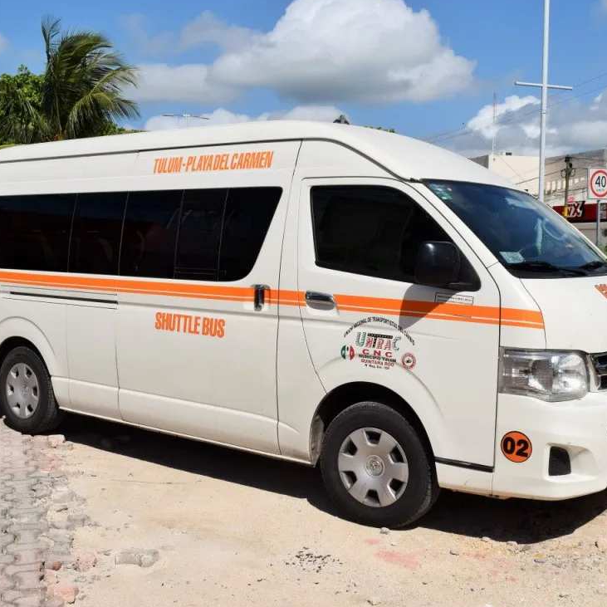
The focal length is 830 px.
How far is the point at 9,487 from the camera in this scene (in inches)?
236

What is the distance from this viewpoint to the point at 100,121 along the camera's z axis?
22.1 meters

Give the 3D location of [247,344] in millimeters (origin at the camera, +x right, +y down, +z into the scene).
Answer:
(-384, 281, 5707)

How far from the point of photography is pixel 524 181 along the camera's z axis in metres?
79.4

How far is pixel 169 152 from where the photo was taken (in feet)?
21.1

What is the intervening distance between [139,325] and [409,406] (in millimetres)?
2391

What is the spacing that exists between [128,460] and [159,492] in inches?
39.3

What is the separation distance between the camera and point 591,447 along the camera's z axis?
15.0 ft

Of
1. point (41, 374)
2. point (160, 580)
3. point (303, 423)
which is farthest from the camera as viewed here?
point (41, 374)

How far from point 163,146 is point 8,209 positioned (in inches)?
80.9

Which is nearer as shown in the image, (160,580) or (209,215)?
(160,580)

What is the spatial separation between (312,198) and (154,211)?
151cm

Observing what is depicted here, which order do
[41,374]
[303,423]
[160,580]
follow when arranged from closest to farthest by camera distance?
[160,580] → [303,423] → [41,374]

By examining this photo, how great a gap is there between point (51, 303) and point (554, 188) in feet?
235

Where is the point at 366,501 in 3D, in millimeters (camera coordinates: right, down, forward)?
(401, 1256, 5248)

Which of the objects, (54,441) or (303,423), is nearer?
(303,423)

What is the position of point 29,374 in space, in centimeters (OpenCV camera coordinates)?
(-250, 64, 754)

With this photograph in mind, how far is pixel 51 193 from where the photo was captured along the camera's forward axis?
7299mm

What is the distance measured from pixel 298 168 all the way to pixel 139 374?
6.89 feet

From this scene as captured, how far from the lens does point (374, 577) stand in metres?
4.55

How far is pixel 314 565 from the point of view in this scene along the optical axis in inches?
186

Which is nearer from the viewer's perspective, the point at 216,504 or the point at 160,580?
the point at 160,580

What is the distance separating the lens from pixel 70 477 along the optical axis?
6.38 metres
